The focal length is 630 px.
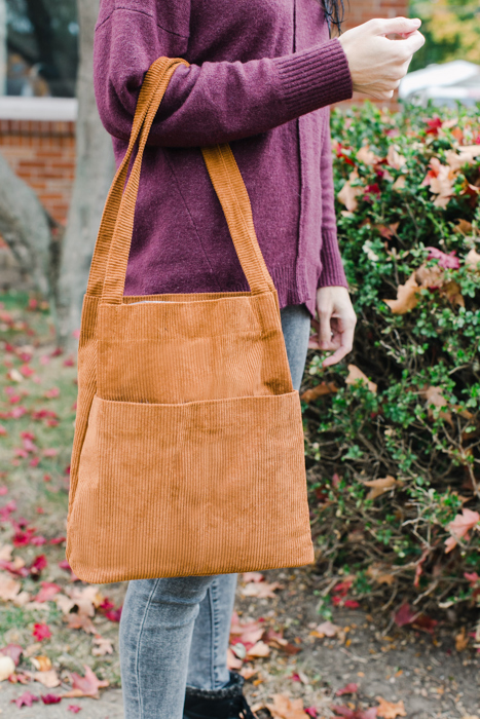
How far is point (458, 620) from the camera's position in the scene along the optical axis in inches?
85.4

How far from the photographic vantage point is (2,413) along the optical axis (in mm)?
3729

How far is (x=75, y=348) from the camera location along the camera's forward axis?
4.61m

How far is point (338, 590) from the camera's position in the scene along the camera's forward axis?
7.80 feet

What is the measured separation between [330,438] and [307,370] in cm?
27

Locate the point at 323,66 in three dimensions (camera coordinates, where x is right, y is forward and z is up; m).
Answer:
(0.14, 1.06, 0.50)

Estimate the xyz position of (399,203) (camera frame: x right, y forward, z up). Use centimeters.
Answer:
(49, 192, 48)

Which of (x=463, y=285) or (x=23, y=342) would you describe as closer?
(x=463, y=285)

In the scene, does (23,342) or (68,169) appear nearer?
(23,342)

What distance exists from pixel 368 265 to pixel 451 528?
2.63 feet

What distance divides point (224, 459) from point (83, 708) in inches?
48.5

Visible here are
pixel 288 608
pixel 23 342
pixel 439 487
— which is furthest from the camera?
pixel 23 342

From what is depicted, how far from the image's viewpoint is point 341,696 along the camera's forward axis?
195cm

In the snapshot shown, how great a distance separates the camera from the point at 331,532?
7.47ft

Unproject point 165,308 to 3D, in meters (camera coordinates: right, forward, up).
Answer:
(-0.12, 1.04, 0.08)

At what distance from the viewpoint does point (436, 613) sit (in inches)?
88.6

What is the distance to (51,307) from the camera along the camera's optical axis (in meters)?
4.57

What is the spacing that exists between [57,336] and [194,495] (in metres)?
3.91

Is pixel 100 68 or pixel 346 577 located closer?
pixel 100 68

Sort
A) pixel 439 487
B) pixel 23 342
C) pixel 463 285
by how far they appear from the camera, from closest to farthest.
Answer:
pixel 463 285 < pixel 439 487 < pixel 23 342

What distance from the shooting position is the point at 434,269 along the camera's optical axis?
1724 mm

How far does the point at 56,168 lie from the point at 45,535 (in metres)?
4.16

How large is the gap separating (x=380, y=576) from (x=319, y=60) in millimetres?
1660
